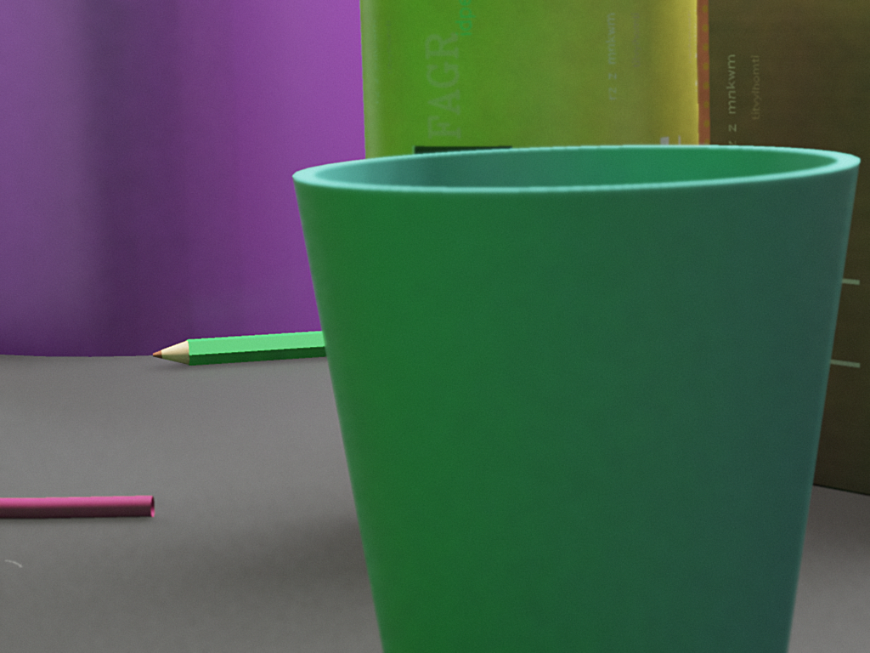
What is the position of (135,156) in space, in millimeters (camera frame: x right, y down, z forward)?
(-95, -54, 695)

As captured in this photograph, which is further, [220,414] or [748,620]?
[220,414]

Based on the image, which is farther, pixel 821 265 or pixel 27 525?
pixel 27 525

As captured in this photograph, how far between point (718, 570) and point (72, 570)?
6.82 inches

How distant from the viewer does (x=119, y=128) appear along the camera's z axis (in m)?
0.694

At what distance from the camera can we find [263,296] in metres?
0.712

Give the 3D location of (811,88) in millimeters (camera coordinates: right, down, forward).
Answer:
(82, -52, 475)

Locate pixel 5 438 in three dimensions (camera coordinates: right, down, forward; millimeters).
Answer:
(-113, 29, 575)

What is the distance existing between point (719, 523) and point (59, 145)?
43.5 centimetres

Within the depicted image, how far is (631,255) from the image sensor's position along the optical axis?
0.286 meters

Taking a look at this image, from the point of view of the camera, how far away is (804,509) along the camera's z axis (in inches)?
12.54

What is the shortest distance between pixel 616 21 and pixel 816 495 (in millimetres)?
124

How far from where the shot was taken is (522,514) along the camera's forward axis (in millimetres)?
298

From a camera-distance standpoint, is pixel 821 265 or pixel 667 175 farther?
pixel 667 175

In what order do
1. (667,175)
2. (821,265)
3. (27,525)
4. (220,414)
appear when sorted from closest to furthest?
1. (821,265)
2. (667,175)
3. (27,525)
4. (220,414)

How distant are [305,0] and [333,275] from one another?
1.342 feet

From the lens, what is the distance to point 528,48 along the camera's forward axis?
1.359 ft

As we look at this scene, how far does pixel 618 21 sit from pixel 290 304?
1.031 ft

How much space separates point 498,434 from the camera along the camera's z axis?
29.5cm

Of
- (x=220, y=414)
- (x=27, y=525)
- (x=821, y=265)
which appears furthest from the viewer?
(x=220, y=414)

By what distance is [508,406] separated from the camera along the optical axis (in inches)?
11.56

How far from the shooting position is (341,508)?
19.00 inches

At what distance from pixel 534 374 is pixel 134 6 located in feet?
1.391
